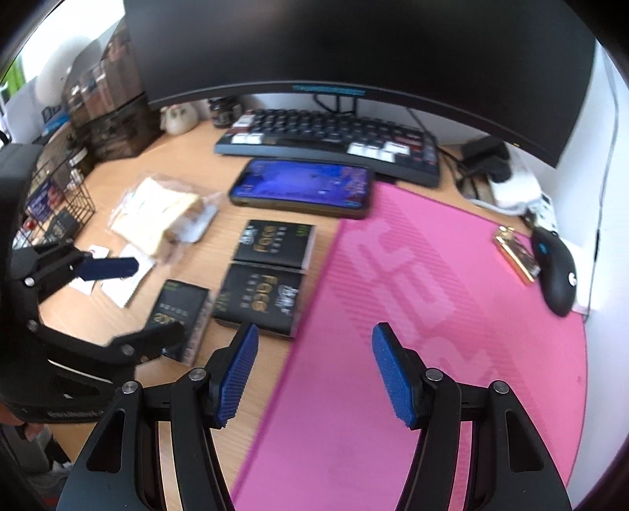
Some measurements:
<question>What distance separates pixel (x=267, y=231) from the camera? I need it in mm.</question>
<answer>201 millimetres.</answer>
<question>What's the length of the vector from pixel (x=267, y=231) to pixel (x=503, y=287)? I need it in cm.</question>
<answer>23.0 centimetres.</answer>
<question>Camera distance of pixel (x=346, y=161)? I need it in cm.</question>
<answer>27.6 centimetres.</answer>
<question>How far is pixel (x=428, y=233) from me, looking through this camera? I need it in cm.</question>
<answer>21.9 centimetres.</answer>
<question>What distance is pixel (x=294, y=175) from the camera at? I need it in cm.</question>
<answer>25.5 centimetres.</answer>
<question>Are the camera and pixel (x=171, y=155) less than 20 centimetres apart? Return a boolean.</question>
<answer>False</answer>
